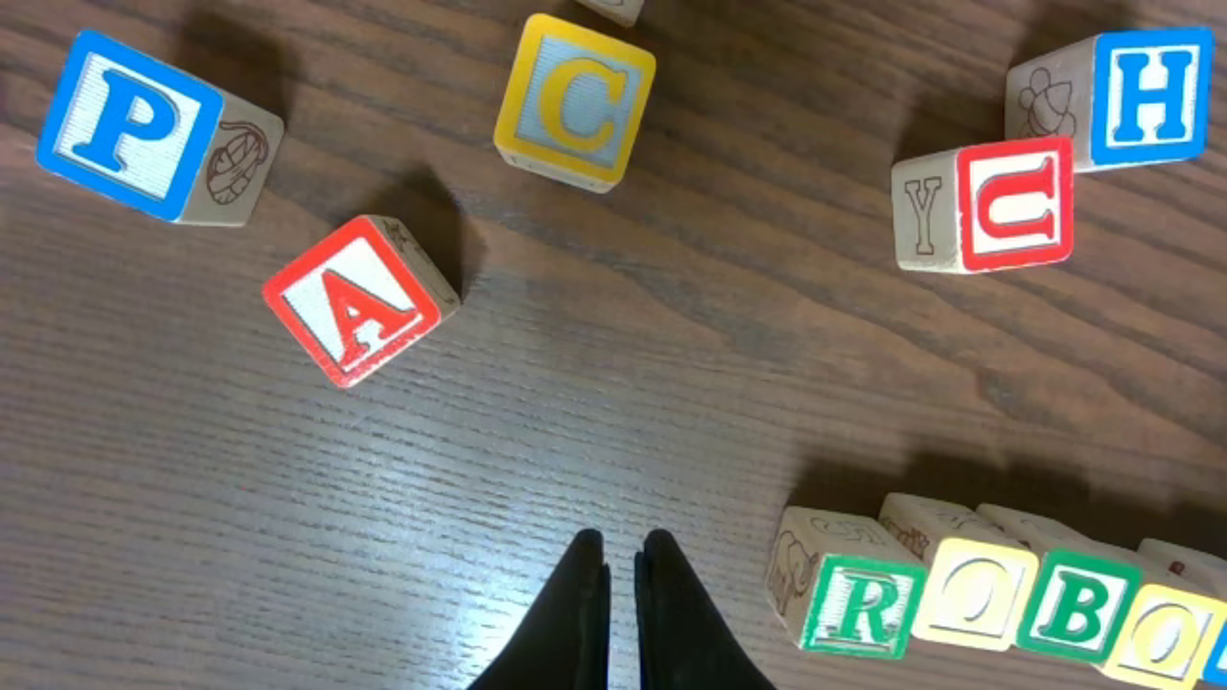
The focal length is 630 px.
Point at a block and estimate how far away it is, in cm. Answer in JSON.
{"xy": [156, 140], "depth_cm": 12.9}
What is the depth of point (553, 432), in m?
0.18
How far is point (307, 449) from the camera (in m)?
0.17
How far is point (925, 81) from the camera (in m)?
0.17
